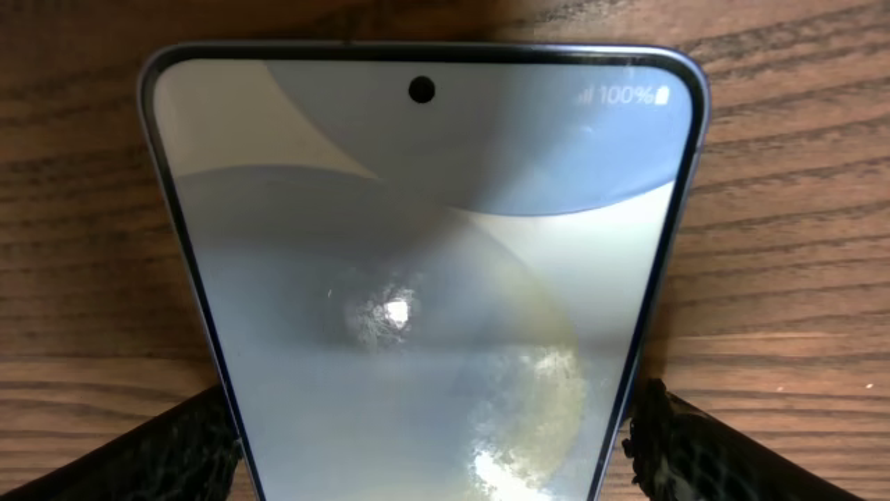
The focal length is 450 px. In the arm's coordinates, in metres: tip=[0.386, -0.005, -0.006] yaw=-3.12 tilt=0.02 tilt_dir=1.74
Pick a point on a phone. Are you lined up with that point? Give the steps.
Phone: pixel (424, 192)
Spot straight below the gripper: (441, 411)
Gap right in the image ≈ -0.002 m
Gap up in the image ≈ 0.050 m
Image right, in the arm's axes = (cos(yaw), sin(yaw)) = (cos(-3.12), sin(-3.12)) = (-1.000, -0.022)
Image up, in the arm's axes = (-sin(yaw), cos(yaw)) = (0.022, -1.000)
Move = gap right × image right + gap up × image up = -0.002 × (-1.000, -0.022) + 0.050 × (0.022, -1.000) = (0.003, -0.050) m
Target = tip + move = (0.386, -0.005) + (0.003, -0.050) = (0.389, -0.055) m
Length of the move = √(0.003² + (-0.050)²) = 0.050 m
Lined up (within 0.02 m)? 0.050 ≥ 0.02, so no
